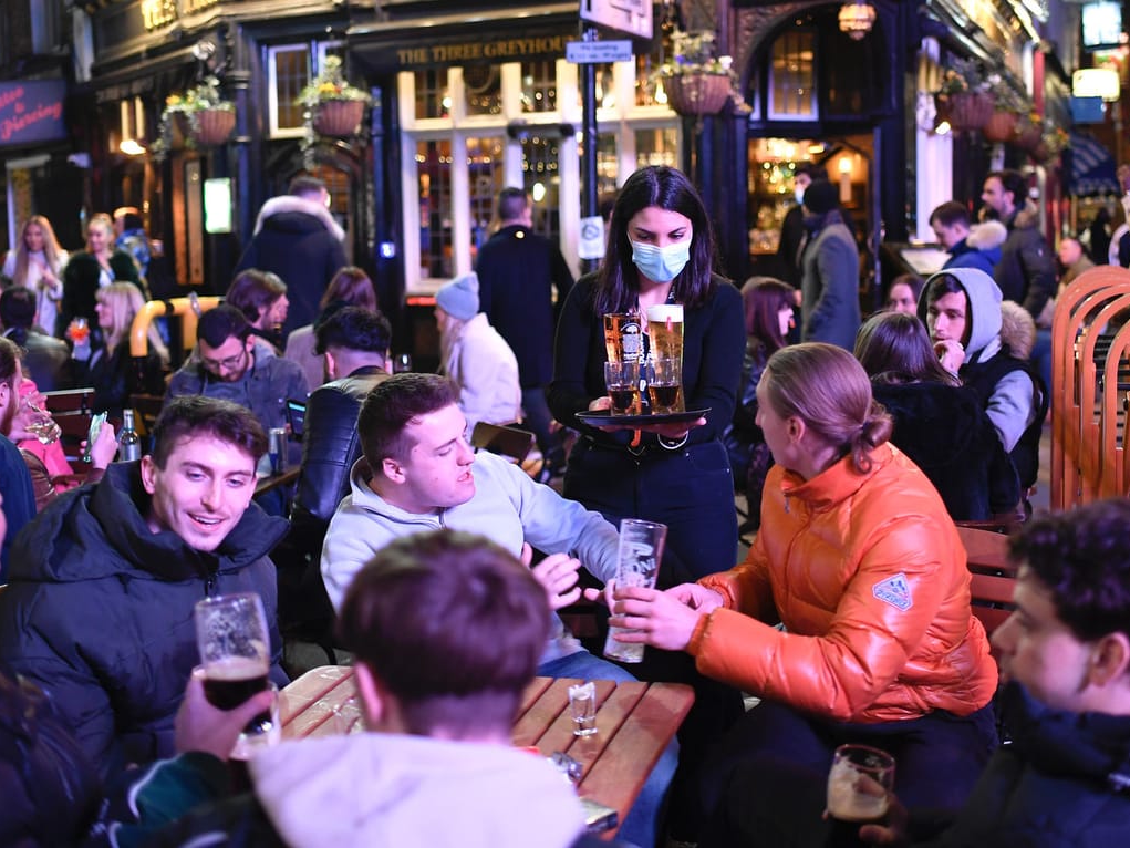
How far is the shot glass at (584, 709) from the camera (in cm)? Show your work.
Opposite edges: (581, 683), (583, 737)
Real size ≈ 11.2 cm
Size in pixels = √((583 − 581)² + (737 − 683)²) = 54 px
Focal length ≈ 1440 px
Depth = focal length × real size ÷ size in pixels = 1440 × 11.2 ÷ 54 = 298.7 cm
